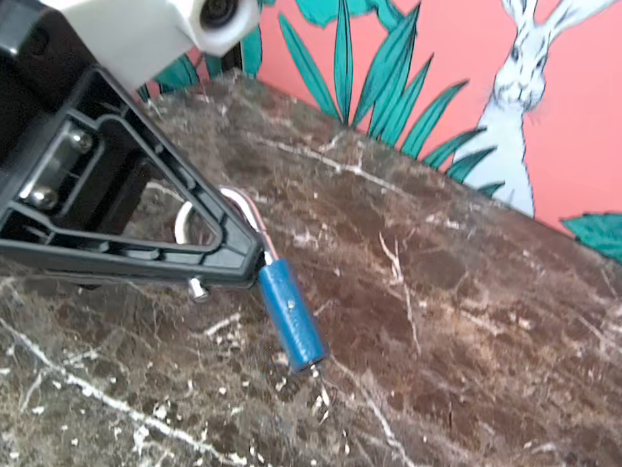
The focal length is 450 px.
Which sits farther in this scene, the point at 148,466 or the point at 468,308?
the point at 468,308

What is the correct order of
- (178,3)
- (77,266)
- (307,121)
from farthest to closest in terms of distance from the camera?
(307,121) → (178,3) → (77,266)

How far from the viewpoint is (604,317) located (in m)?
0.45

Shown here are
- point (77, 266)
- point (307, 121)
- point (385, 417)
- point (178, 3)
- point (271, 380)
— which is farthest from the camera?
point (307, 121)

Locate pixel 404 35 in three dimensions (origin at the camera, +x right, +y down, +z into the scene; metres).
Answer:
(0.136, -0.260, 0.649)

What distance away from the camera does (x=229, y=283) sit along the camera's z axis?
159 mm

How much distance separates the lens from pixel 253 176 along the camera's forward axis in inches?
24.58

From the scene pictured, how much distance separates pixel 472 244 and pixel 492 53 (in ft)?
0.77

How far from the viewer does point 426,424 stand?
1.195 feet

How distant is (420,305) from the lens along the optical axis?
462 mm

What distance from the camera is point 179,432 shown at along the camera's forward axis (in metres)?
0.36

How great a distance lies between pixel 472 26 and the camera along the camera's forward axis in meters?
0.58

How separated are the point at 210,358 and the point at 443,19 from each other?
49.7cm

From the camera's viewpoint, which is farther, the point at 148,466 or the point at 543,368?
the point at 543,368

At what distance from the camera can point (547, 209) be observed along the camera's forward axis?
59.6cm

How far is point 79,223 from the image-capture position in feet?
0.53

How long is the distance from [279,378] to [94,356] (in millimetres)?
167

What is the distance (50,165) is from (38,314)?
1.167 feet

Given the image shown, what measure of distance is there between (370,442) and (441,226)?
0.29m

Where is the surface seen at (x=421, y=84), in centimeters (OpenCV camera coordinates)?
(16.5, -20.0, 66.0)

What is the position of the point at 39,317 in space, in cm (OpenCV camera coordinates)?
(-25.5, 7.7, 44.2)

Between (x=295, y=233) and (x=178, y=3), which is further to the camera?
(x=295, y=233)

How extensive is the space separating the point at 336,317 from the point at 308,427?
0.12 metres
